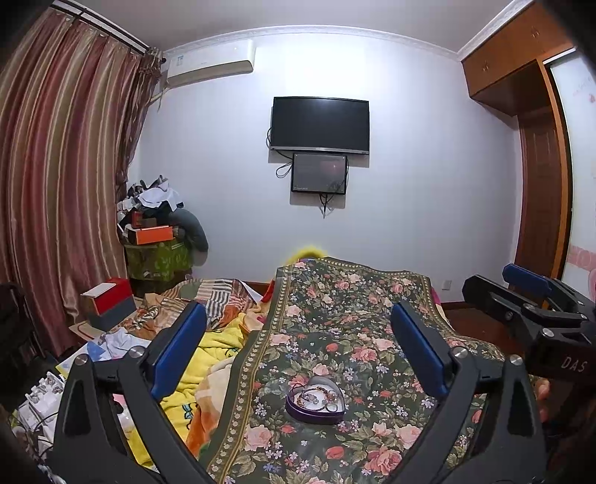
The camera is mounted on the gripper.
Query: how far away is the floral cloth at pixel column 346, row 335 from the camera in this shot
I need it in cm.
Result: approx. 54.5 cm
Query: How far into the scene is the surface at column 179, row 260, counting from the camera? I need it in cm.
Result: approx. 158.9 cm
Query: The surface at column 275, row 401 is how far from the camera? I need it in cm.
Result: approx. 33.9 cm
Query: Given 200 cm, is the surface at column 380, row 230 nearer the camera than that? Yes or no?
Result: yes
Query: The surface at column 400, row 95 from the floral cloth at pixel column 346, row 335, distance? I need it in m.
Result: approx. 1.858 m
